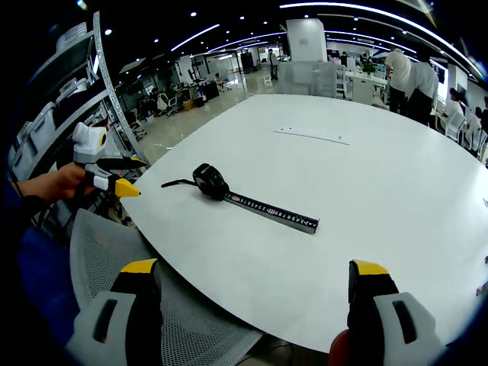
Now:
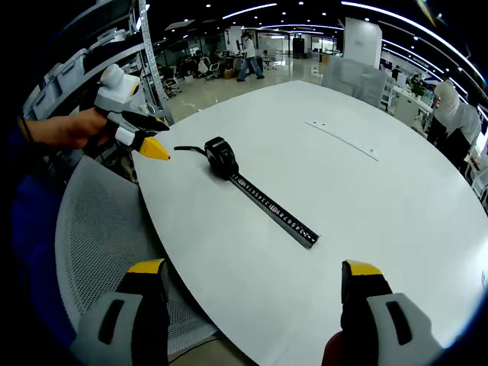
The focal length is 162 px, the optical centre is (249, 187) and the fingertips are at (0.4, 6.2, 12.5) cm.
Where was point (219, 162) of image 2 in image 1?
[211, 185]
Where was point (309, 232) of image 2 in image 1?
[309, 219]
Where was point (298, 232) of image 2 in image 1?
[299, 223]
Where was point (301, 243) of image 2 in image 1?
[304, 231]
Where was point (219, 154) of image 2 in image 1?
[209, 178]
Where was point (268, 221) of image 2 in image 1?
[269, 223]
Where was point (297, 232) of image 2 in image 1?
[299, 223]
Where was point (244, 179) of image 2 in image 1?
[237, 195]
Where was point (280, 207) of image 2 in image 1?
[276, 207]
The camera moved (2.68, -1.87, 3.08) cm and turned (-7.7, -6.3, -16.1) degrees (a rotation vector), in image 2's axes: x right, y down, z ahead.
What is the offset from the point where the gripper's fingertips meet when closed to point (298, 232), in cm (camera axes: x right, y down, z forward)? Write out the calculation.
In image 1: (299, 223)
Lens distortion: small
Corrected for the turn = (299, 223) rotated by (7.7, 6.3, 16.1) degrees = (308, 217)
Parallax in y = 217 − 232 = -15 px
Pixels from centre = 217 − 187 = 30 px
Depth = (focal length × move down − pixels from centre × move ahead) ÷ parallax = (162 × (-1.87) − 30 × 3.08) ÷ (-15) = (-302.94 − 92.4) ÷ (-15) = -395.34 ÷ (-15) = 26.4 cm
Right of the camera ≈ 8.5 cm
Down from the camera ≈ 7.7 cm
From the fingertips = (right, down, depth) − fingertips = (8.5, 7.7, 26.4) − (0.4, 6.2, 12.5) = (8.1, 1.5, 13.9) cm
Would the fingertips close on that exact spot? no
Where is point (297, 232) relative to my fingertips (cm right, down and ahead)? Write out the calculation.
In image 1: (299, 223)
Lens distortion: small
Corrected for the turn = (299, 223) rotated by (7.7, 6.3, 16.1) degrees = (308, 217)
Parallax in y = 217 − 232 = -15 px
Pixels from centre = 217 − 187 = 30 px
Depth = (focal length × move down − pixels from centre × move ahead) ÷ parallax = (162 × (-1.87) − 30 × 3.08) ÷ (-15) = (-302.94 − 92.4) ÷ (-15) = -395.34 ÷ (-15) = 26.4 cm
Right of the camera ≈ 8.3 cm
Down from the camera ≈ 7.7 cm
From the fingertips = (right, down, depth) − fingertips = (8.3, 7.7, 26.4) − (0.4, 6.2, 12.5) = (7.9, 1.5, 13.9) cm
Would the fingertips close on that exact spot? no
